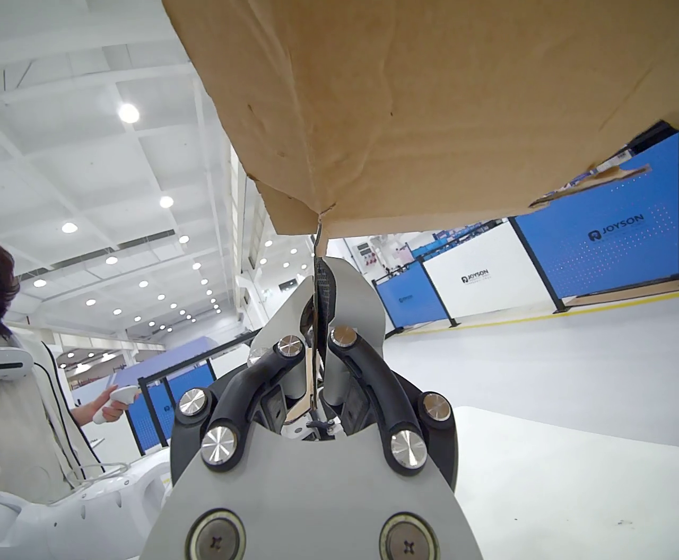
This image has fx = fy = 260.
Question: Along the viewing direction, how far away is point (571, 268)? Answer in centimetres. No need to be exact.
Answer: 214 cm

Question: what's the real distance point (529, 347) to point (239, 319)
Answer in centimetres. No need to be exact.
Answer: 537 cm

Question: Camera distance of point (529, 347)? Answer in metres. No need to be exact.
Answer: 1.99 m

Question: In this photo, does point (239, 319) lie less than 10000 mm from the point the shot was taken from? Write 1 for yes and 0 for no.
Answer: 1

